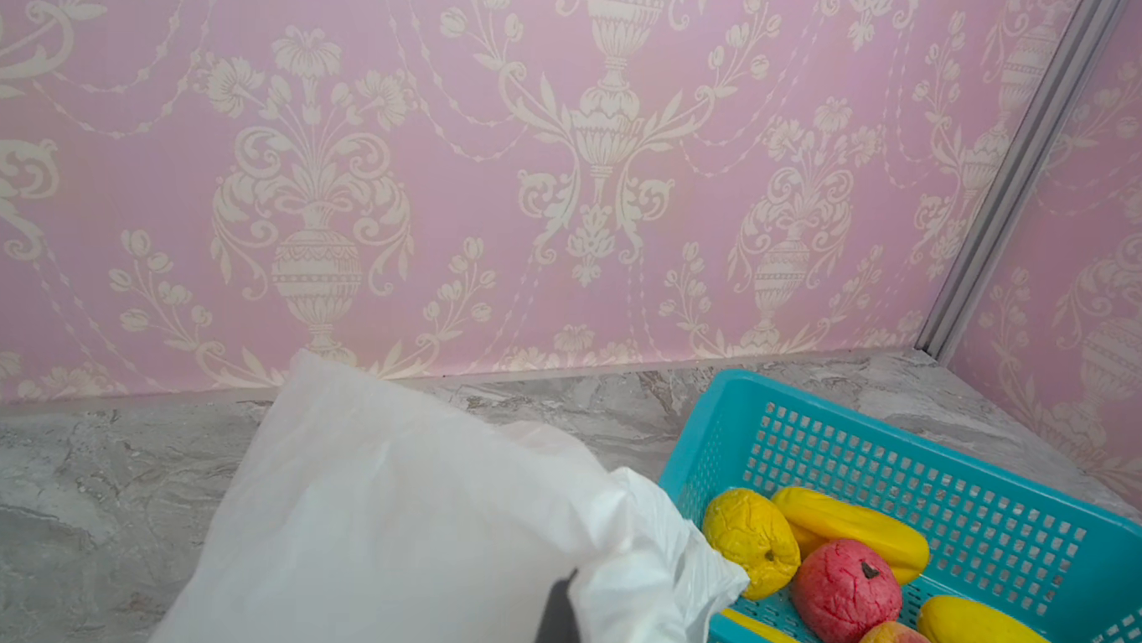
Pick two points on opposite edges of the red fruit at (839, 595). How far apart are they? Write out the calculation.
Physical size ≈ 7.6 cm
Opposite edges: (804, 621), (885, 562)
Size in the image = √((885 - 804)² + (621 - 562)²) = 100 px
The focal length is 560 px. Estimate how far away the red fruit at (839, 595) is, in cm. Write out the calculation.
Distance from the camera = focal length · physical size / size in the image = 560 · 7.6 / 100 = 42.6 cm
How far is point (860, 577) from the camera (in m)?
0.425
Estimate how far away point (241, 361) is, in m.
0.584
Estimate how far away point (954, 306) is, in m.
0.881
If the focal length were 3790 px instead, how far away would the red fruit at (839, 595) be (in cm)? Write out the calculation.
Distance from the camera = focal length · physical size / size in the image = 3790 · 7.6 / 100 = 288.0 cm
